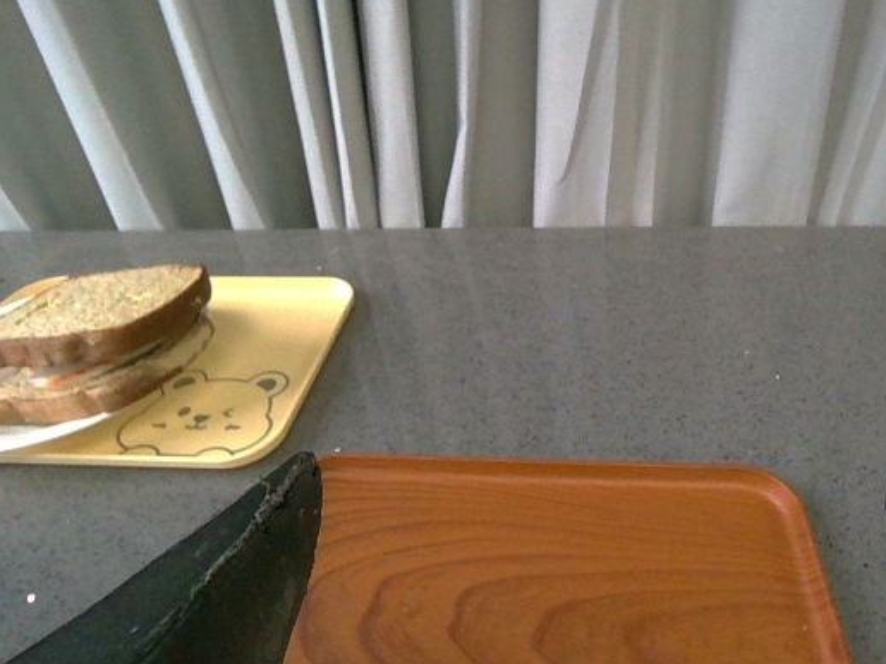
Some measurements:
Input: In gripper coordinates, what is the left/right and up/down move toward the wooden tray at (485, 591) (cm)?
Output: left: 4.1 cm / down: 22.6 cm
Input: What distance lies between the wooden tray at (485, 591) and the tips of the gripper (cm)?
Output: 27.9 cm
